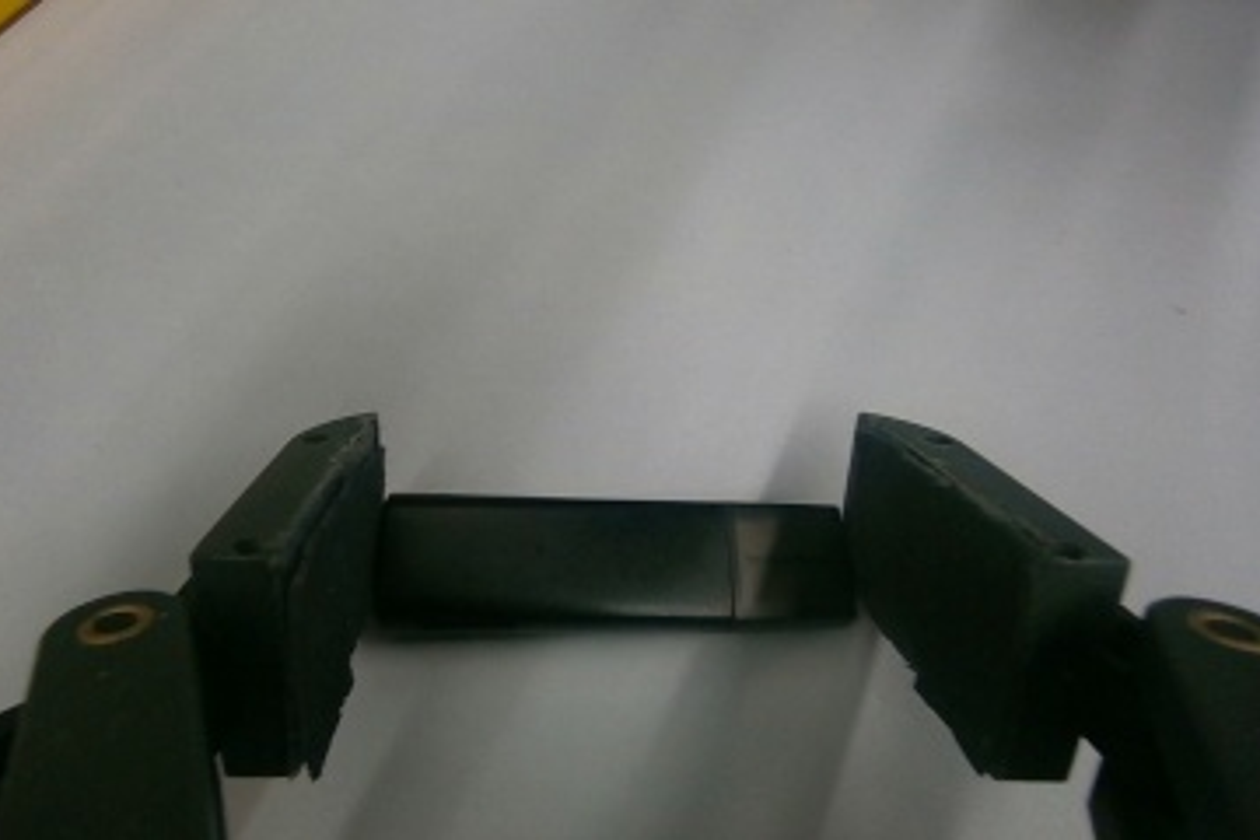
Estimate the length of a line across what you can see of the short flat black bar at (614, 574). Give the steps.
True span ≈ 1.5 cm
Edges: (614, 502), (614, 624)
Apparent span = 624 - 502 = 122 px
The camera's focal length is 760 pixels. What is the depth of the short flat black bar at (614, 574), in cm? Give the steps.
Depth = focal length × true span / apparent span = 760 × 1.5 / 122 = 9.3 cm
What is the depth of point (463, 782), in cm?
9.4
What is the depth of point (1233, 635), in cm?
5.8
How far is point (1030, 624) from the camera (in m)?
0.06
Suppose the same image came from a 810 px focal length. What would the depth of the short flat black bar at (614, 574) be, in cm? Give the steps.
Depth = focal length × true span / apparent span = 810 × 1.5 / 122 = 10.0 cm
